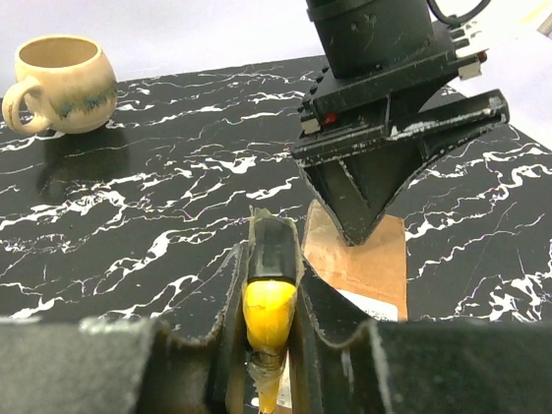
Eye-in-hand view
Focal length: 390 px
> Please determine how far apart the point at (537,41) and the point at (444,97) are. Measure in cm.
13.4
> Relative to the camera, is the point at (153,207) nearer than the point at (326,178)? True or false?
false
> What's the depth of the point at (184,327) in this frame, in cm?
7.2
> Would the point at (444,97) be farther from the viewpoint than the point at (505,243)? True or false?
true
